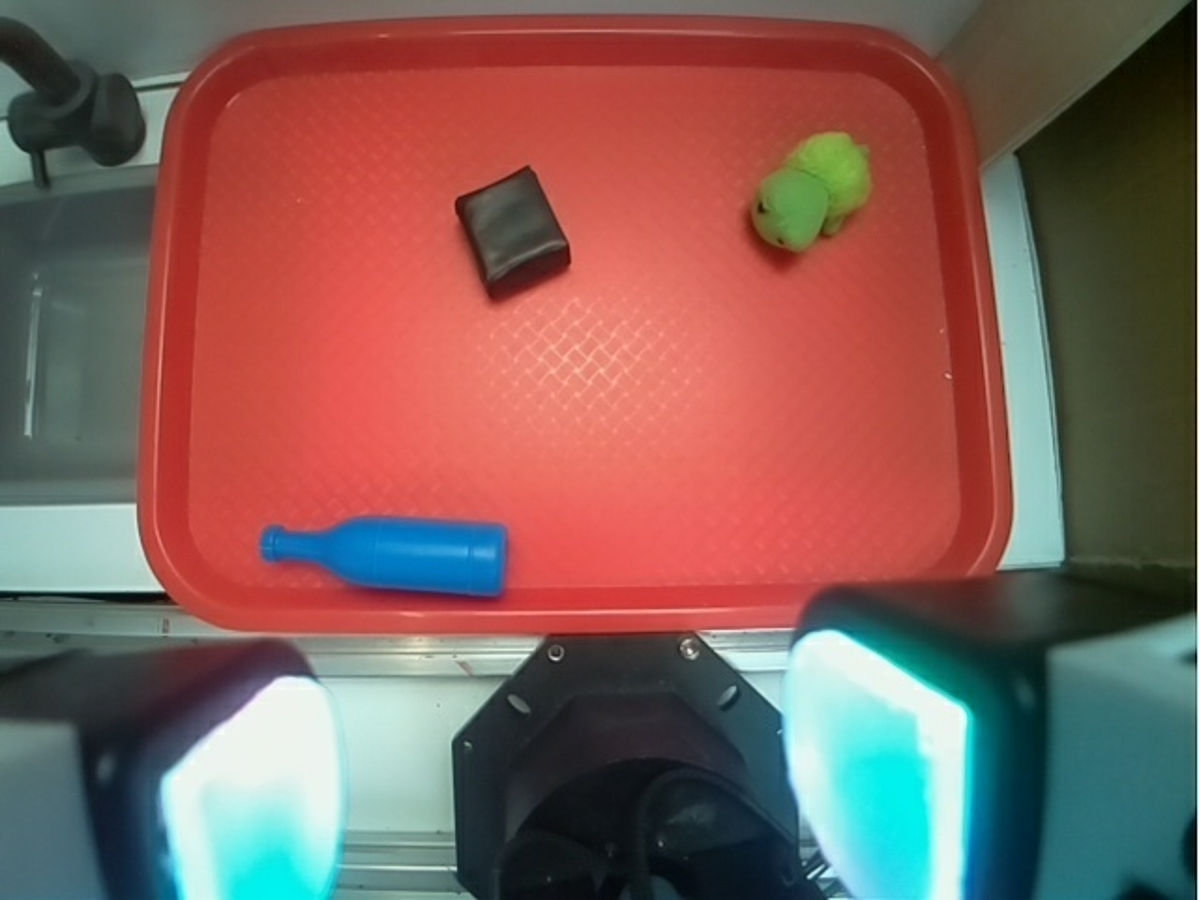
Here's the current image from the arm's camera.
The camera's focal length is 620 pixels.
Q: Is the 90 millimetres finger gap too small to fit the black block at (514, 229)? Write 1 for yes and 0 for no.
A: 0
Q: Taking the red tray at (564, 604) as reference, does the green animal at (810, 190) lie to the right or left of it in the picture?
A: right
Q: The blue bottle-shaped pin at (392, 557) is where the green animal at (810, 190) has to end up. Which way does it move, left or right?
A: left
Q: in this photo, which way does the green animal at (810, 190) have to slide to end up at the black block at (514, 229): right or left?
A: left
Q: To place the blue bottle-shaped pin at (392, 557) at the black block at (514, 229), would a person move it down or up in the picture?
A: up
Q: quick one: in the image, would the red tray at (564, 604) go down or up to get to the green animal at (810, 190)?
A: up
